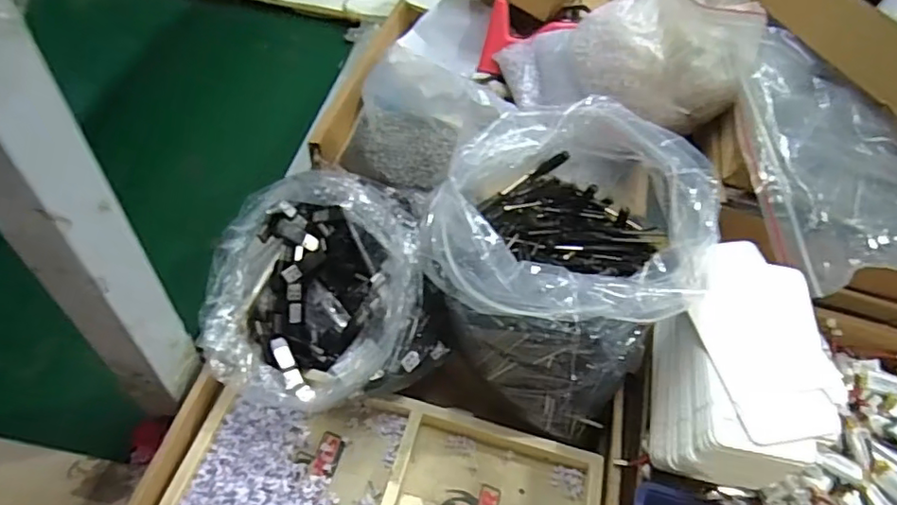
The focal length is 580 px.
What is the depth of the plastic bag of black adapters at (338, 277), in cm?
51.2
